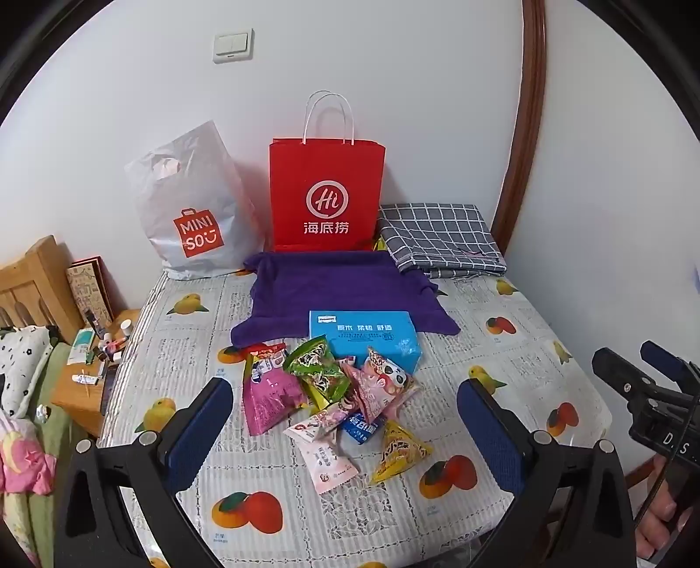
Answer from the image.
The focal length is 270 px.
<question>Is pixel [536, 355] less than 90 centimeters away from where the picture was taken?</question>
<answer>yes</answer>
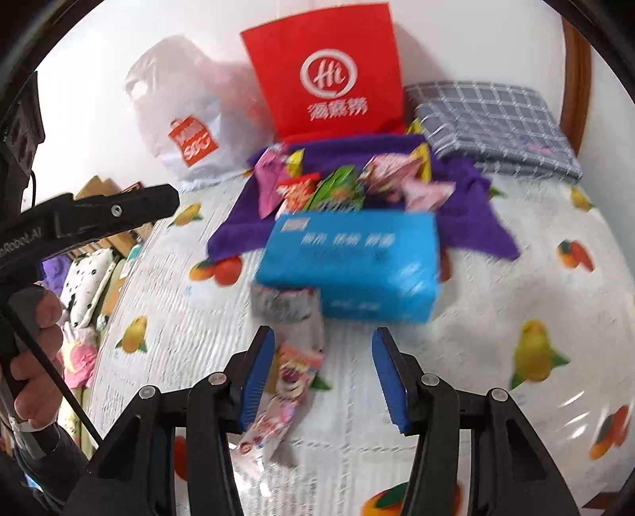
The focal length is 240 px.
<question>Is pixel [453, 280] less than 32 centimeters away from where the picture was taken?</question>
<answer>yes</answer>
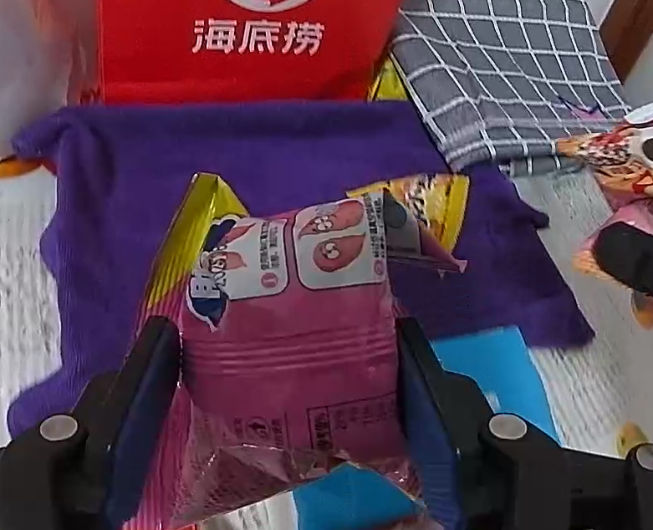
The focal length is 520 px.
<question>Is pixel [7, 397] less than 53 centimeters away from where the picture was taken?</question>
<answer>yes</answer>
